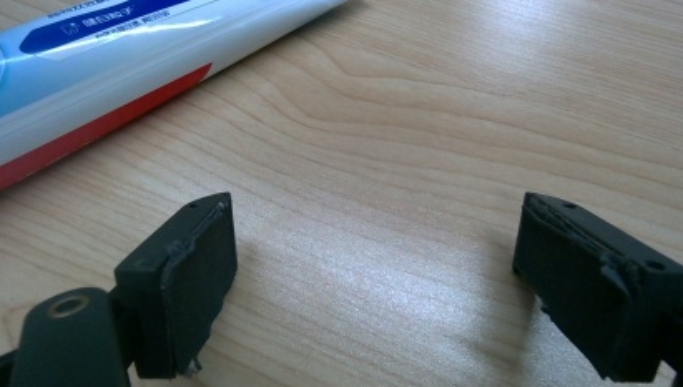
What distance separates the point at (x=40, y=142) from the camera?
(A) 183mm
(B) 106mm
B
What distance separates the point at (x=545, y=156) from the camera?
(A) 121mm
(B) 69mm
A
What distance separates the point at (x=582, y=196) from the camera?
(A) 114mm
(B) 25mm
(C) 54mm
A
